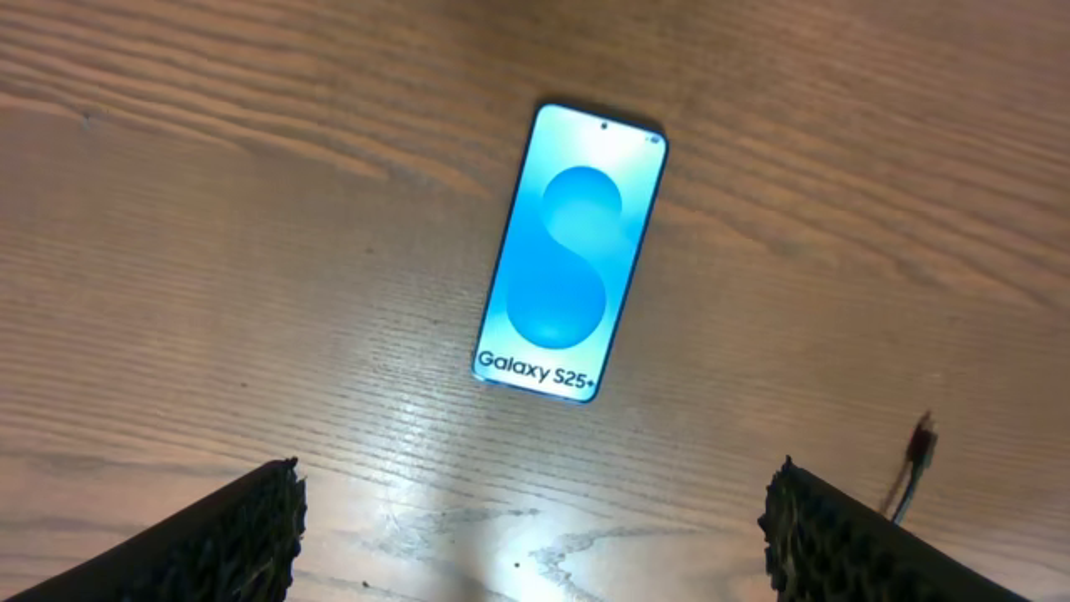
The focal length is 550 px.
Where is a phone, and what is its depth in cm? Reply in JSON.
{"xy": [592, 166], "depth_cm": 29.2}
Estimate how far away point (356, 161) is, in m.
0.29
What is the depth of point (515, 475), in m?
0.33
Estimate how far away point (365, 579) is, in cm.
34.1
